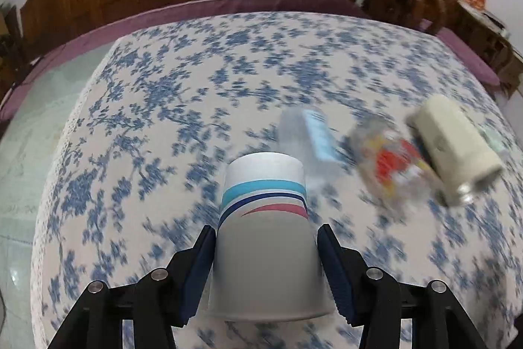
[request] Is the breadth of the white paper cup smaller than 7.5 centimetres?
A. Yes B. No
[reply] A. Yes
[request] What's the range from the camera to the white paper cup?
A. 9.9 centimetres B. 33.2 centimetres C. 61.0 centimetres D. 18.1 centimetres
[reply] A. 9.9 centimetres
[request] For this image, determine the depth of the floral tablecloth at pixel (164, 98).
A. 30.7 centimetres B. 52.4 centimetres C. 18.1 centimetres D. 10.6 centimetres
[reply] A. 30.7 centimetres
